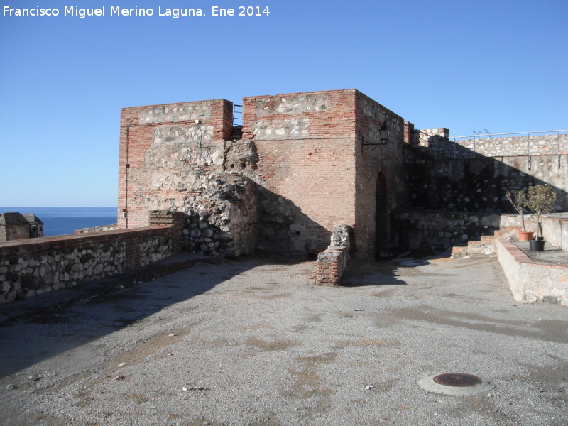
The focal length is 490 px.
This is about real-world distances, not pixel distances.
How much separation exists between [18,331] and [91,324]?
32.6 inches

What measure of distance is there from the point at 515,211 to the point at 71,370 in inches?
633

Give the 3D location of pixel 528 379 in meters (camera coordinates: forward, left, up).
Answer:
(4.38, -2.18, -1.48)

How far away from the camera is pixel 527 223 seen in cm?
1338

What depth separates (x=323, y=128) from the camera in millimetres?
13727

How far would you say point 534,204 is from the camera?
11625mm

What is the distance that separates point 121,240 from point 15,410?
5908mm

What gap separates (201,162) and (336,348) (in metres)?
10.6

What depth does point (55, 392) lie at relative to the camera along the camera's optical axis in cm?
427

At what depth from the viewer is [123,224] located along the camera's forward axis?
1623cm

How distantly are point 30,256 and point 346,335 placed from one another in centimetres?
479

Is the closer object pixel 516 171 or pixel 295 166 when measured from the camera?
pixel 295 166

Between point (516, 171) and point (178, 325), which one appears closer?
point (178, 325)

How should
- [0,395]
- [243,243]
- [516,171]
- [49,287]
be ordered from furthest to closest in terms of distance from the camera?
[516,171] > [243,243] > [49,287] > [0,395]

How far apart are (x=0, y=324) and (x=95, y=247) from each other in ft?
9.62

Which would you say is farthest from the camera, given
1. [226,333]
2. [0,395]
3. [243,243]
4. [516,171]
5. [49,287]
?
[516,171]

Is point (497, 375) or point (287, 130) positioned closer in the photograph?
point (497, 375)

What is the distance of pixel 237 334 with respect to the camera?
5.95 m

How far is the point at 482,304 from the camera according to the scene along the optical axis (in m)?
7.60

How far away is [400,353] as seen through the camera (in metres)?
5.11

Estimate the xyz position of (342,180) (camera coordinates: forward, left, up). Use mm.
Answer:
(13570, -1619, 893)

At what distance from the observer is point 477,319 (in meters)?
6.74

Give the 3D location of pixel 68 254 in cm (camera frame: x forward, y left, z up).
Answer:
(810, 355, -69)
